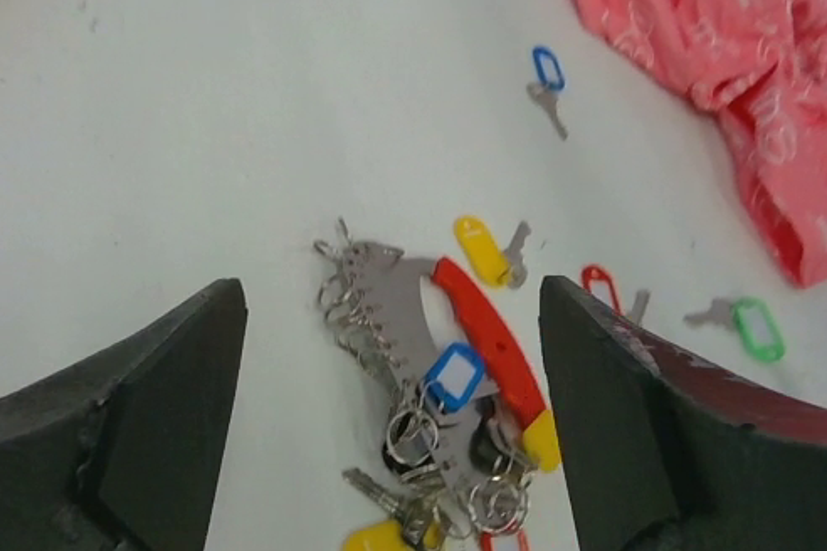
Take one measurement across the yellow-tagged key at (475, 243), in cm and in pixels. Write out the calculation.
Physical span ≈ 4.8 cm
Endpoints: (459, 218), (503, 285)
Span in pixels = sqrt((503 - 459)^2 + (285 - 218)^2) = 80 px
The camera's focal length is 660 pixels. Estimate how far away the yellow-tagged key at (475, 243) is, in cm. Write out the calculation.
Depth = focal length * physical span / span in pixels = 660 * 4.8 / 80 = 39.6 cm
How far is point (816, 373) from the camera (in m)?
0.456
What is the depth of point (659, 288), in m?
0.438
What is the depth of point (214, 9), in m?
0.411
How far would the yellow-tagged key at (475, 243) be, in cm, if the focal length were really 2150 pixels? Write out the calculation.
Depth = focal length * physical span / span in pixels = 2150 * 4.8 / 80 = 129.0 cm
